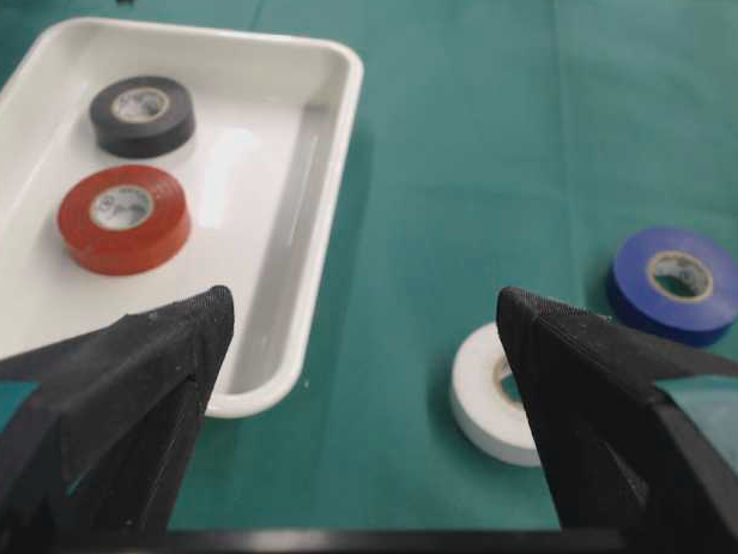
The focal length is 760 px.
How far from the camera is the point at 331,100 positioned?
518 millimetres

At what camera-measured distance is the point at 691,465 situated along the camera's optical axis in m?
0.089

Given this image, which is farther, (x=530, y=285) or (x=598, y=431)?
(x=530, y=285)

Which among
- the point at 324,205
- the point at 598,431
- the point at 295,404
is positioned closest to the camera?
the point at 598,431

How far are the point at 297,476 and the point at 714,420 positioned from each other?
0.292 m

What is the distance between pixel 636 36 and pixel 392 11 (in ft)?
0.643

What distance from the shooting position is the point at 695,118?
0.546 m

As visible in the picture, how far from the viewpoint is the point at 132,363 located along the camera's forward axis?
0.113 metres

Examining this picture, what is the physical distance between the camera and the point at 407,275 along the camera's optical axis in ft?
1.452

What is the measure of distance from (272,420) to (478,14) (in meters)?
0.394

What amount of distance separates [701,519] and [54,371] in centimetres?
8.6

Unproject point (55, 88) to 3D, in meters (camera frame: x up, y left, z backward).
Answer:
(0.126, 0.209, -0.502)

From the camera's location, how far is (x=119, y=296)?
1.386ft

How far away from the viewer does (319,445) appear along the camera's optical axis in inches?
14.68

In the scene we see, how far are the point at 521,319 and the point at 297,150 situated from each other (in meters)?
0.378

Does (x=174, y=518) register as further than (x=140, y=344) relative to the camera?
Yes

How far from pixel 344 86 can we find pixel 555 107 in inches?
6.31

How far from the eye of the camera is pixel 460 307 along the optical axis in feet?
1.409

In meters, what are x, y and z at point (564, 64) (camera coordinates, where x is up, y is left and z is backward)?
(0.162, -0.149, -0.580)

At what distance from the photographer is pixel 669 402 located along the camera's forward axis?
9.5 centimetres

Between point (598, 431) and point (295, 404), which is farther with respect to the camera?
point (295, 404)

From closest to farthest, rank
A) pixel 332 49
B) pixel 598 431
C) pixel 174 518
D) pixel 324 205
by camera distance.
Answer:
pixel 598 431, pixel 174 518, pixel 324 205, pixel 332 49

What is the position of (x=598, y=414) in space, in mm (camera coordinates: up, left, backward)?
(-20, -33, -110)
